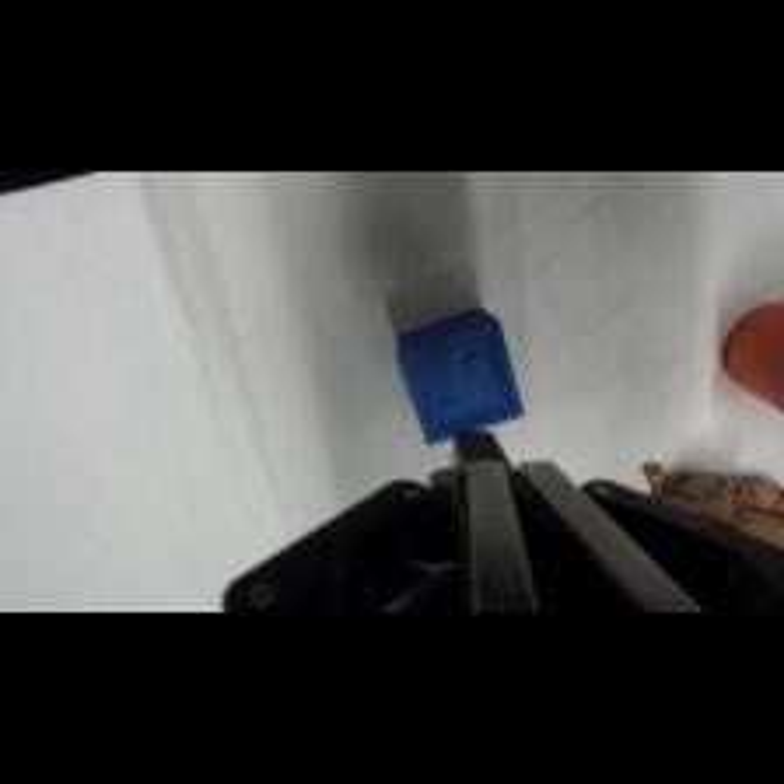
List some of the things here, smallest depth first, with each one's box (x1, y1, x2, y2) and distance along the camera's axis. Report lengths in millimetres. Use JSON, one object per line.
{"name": "blue cube", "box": [399, 308, 525, 444], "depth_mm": 223}
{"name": "brown patterned object", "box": [644, 462, 784, 550], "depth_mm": 248}
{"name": "orange cup", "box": [724, 304, 784, 413], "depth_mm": 251}

